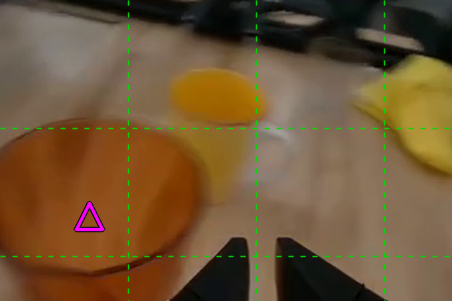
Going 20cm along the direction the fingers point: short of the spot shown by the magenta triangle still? no
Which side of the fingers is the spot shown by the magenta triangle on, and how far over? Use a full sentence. With respect to the gripper tips, the lateral displacement of the spot shown by the magenta triangle is 8.5cm to the left.
